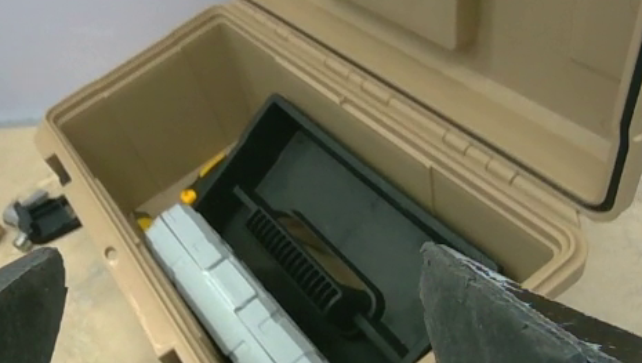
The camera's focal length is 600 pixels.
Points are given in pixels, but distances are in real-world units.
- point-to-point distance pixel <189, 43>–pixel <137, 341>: 31.0 centimetres
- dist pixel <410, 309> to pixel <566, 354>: 40.2 centimetres
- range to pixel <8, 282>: 10.7 centimetres
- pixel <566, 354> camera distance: 8.8 centimetres
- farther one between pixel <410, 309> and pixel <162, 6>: Pixel <162, 6>
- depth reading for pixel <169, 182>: 69.2 centimetres
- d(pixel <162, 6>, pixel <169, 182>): 21.3 centimetres
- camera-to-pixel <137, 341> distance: 58.1 centimetres
